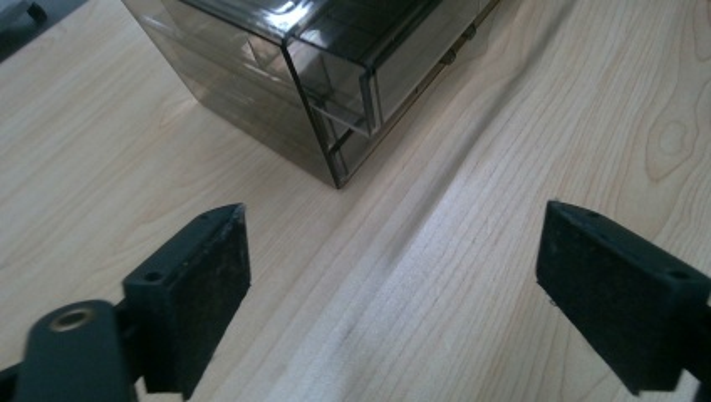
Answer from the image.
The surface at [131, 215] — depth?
Roughly 22.2 centimetres from the viewpoint.
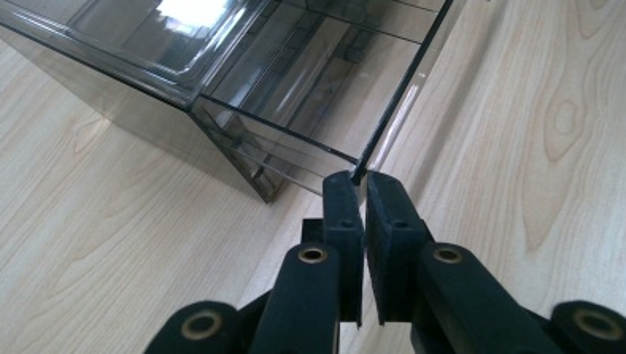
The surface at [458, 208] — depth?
Roughly 19.2 centimetres from the viewpoint.
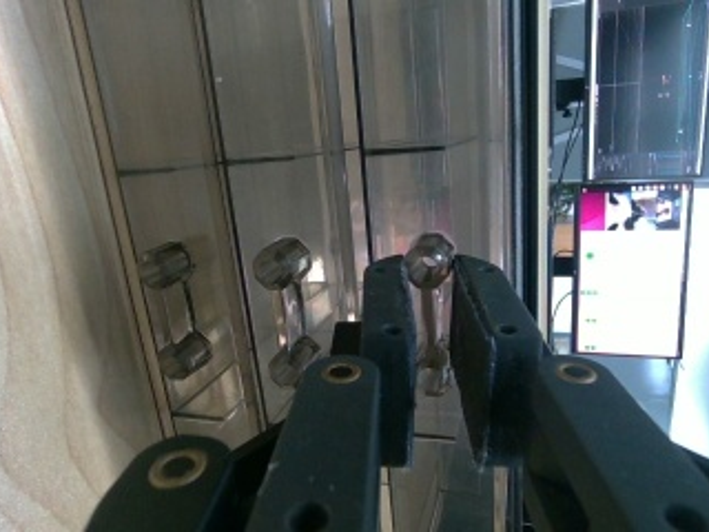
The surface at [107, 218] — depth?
Roughly 13.1 centimetres from the viewpoint.
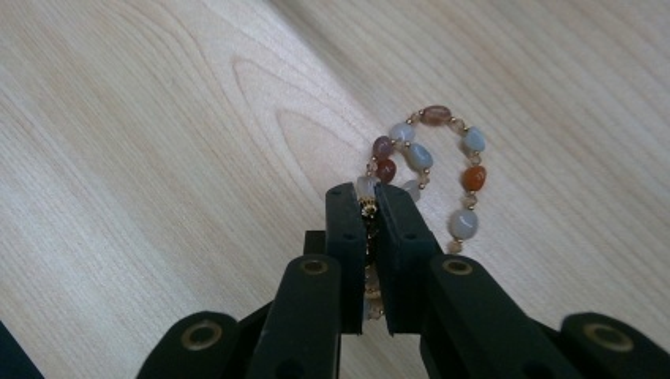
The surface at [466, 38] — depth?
Roughly 13.6 centimetres from the viewpoint.
